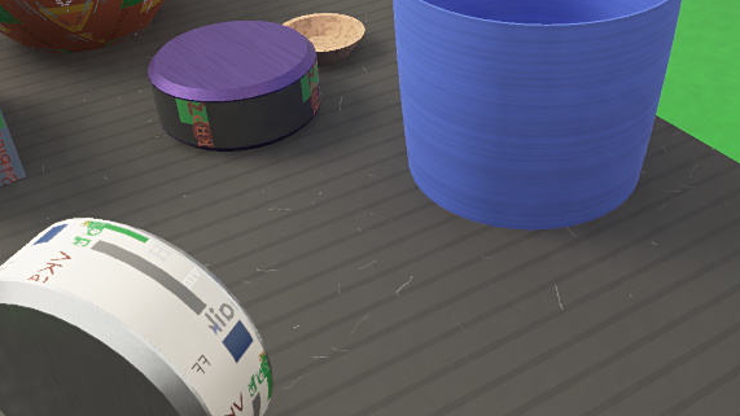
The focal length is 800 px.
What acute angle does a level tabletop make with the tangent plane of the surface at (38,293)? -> Around 44 deg.
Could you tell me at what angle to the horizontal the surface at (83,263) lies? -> Around 3 deg.
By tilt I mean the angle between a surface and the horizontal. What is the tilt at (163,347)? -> Around 44 deg.
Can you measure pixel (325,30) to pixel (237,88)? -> Around 13 cm.
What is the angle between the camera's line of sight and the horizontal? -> Around 37 deg.
